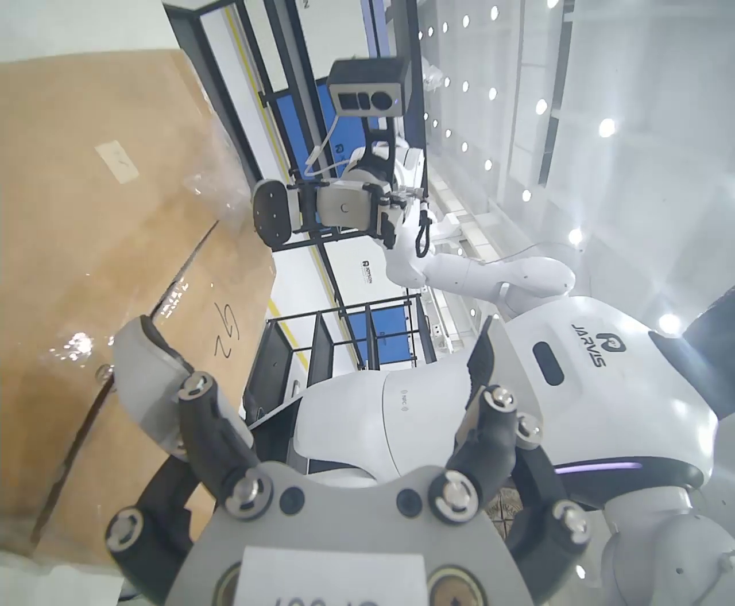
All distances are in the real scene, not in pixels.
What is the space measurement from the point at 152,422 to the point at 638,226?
542.9 cm

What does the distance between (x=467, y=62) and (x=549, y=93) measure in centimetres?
171.6

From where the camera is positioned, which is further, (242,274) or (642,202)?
(642,202)

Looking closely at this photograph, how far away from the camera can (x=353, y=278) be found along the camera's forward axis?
11.993ft

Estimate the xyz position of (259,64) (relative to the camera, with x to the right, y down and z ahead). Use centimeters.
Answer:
(-79.1, -210.6, 226.4)

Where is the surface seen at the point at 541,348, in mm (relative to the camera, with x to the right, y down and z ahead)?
(277, 59, 392)

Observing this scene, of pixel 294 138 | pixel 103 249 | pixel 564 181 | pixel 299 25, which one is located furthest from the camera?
pixel 564 181

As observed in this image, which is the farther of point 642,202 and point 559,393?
point 642,202

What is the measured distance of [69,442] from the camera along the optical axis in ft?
0.322

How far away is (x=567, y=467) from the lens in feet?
1.068

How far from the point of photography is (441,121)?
5650mm

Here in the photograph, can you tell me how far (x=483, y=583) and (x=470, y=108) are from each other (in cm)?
669.1

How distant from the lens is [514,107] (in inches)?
171.04

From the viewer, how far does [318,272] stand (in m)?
3.563

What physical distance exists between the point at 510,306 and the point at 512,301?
0.013 metres

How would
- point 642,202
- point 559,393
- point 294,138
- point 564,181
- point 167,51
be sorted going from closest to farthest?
point 167,51 → point 559,393 → point 294,138 → point 642,202 → point 564,181

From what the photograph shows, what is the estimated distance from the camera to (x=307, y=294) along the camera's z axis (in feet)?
9.931

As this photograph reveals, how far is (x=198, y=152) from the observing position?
0.701 feet

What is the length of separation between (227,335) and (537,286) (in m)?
0.557

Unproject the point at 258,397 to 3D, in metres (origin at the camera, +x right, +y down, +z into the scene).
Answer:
(-0.532, 0.511, 1.561)

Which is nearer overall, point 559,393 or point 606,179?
point 559,393

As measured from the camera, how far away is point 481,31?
422.9 cm

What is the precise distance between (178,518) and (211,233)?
0.661 feet
